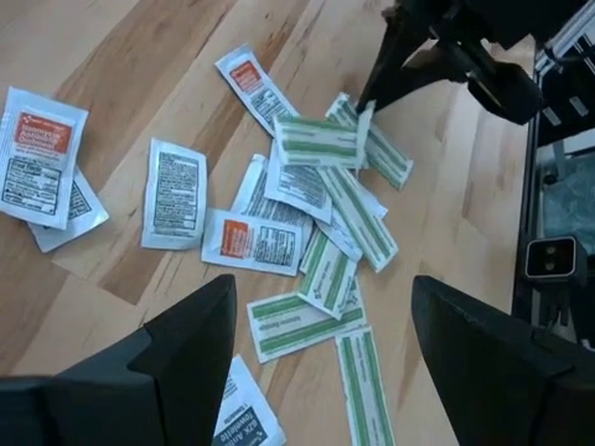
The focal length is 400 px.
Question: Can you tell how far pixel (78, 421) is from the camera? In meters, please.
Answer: 0.04

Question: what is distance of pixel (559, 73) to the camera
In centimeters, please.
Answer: 64

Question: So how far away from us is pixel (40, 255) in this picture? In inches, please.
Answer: 7

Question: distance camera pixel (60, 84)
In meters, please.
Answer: 0.20

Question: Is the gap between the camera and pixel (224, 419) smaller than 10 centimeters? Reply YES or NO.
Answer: NO

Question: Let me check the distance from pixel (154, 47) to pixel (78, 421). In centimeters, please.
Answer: 24

